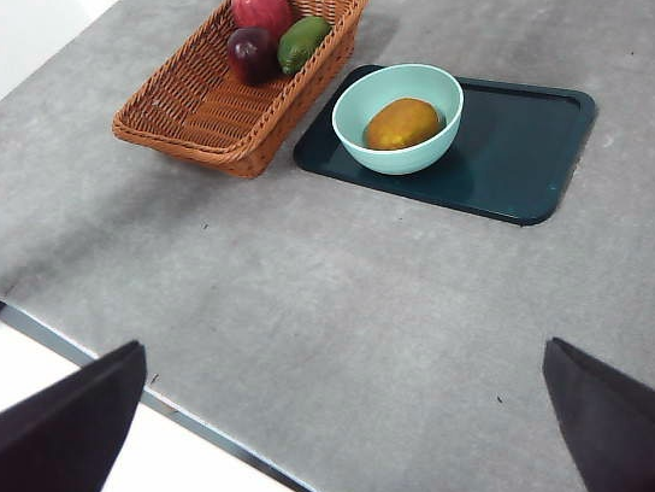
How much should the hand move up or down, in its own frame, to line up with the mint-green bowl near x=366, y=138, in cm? 3.7 cm down.
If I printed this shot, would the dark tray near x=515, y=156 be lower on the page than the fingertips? No.
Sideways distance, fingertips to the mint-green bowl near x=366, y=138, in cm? 2.1 cm right.
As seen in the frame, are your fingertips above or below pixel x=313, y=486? Above.
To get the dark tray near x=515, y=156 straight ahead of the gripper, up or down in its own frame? Down.
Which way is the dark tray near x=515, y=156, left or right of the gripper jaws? Right.
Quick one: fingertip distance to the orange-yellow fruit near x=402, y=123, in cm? 39.4 cm.
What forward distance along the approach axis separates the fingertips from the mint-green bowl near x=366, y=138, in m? 0.412 m.
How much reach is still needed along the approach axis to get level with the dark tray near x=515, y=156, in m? 0.380 m.
